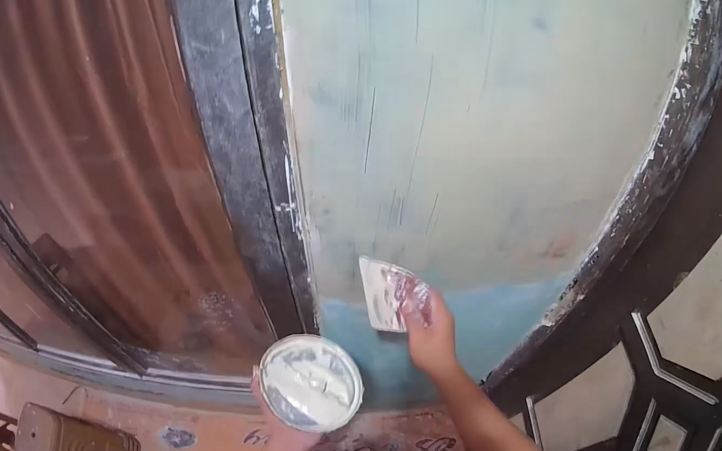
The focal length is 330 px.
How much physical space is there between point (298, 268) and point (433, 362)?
0.267m

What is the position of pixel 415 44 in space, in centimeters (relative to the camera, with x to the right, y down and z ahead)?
(5.7, -18.4, 30.0)

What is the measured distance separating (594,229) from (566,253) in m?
0.076

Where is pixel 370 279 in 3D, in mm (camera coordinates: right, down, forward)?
(14, 77, 477)

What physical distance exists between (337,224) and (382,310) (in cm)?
14.6

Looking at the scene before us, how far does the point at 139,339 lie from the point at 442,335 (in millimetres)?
1728

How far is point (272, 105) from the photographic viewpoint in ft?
1.116

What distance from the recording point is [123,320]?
49.01 inches

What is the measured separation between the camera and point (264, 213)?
1.514 feet

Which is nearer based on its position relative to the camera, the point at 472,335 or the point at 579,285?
the point at 579,285

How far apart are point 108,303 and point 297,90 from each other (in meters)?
1.366

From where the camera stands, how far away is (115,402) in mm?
1248

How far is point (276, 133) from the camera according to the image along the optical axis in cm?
36.7

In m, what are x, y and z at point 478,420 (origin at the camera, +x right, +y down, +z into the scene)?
(0.164, 0.265, 0.378)

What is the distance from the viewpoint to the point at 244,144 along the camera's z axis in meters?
0.381

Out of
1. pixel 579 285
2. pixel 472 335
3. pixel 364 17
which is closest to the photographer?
pixel 364 17

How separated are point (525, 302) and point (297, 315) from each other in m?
0.526

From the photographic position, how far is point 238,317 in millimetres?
1469

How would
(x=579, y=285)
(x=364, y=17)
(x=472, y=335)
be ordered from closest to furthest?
(x=364, y=17) → (x=579, y=285) → (x=472, y=335)

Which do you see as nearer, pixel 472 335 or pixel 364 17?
pixel 364 17

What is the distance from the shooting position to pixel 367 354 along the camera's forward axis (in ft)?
2.689

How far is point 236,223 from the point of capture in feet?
1.558
